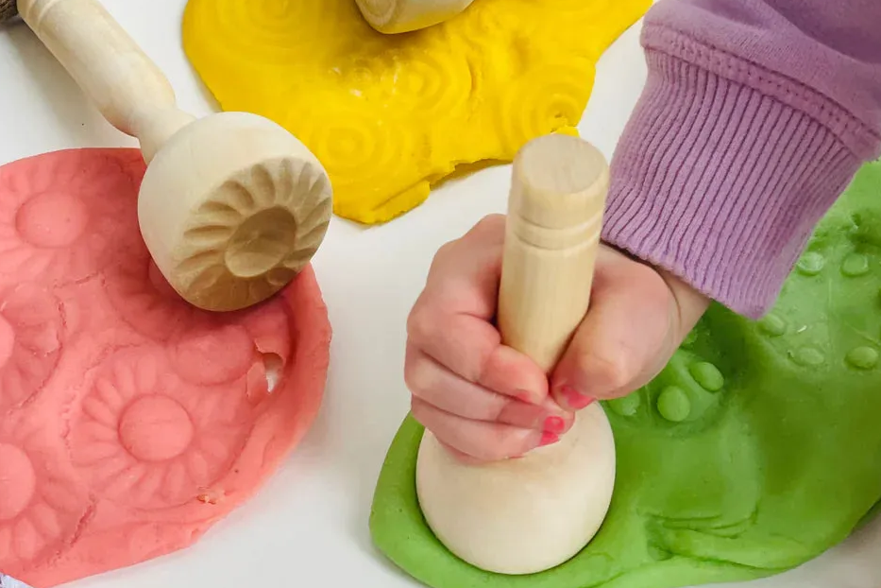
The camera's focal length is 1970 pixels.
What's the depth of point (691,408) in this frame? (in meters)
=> I'd estimate 0.499 m.
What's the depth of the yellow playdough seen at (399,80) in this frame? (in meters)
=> I'd estimate 0.590 m.
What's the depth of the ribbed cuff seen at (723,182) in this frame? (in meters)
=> I'd estimate 0.467 m.
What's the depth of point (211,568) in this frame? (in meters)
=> I'd estimate 0.479 m.
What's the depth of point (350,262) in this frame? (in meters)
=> I'd estimate 0.549 m.
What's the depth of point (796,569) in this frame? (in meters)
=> I'd estimate 0.480 m.
